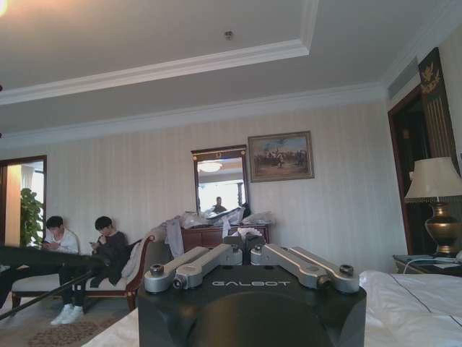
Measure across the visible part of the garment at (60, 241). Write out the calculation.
Physical size ≈ 39.8 cm
Edge pixels: (47, 241), (77, 241)
Apparent size = 77 - 47 = 30 px
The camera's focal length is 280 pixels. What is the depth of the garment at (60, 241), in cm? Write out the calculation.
Depth = focal length * physical size / apparent size = 280 * 39.8 / 30 = 371.5 cm
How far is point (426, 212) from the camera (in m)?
3.150
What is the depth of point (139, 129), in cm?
411.5
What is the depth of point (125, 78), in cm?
310.2
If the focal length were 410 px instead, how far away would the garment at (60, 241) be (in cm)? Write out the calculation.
Depth = focal length * physical size / apparent size = 410 * 39.8 / 30 = 543.9 cm
